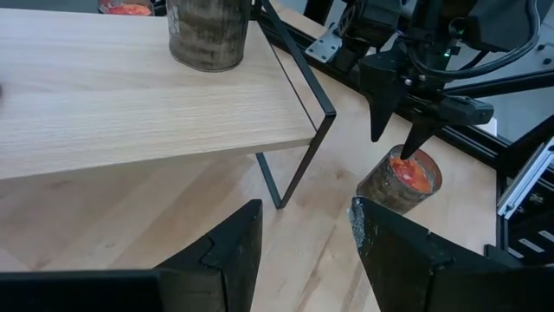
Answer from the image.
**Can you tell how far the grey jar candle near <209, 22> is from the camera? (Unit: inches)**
9.5 inches

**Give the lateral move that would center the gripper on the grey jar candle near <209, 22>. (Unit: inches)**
Left 2.8 inches

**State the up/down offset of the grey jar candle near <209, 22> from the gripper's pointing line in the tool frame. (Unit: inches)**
Up 3.3 inches

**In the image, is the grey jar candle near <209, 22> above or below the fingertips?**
Above

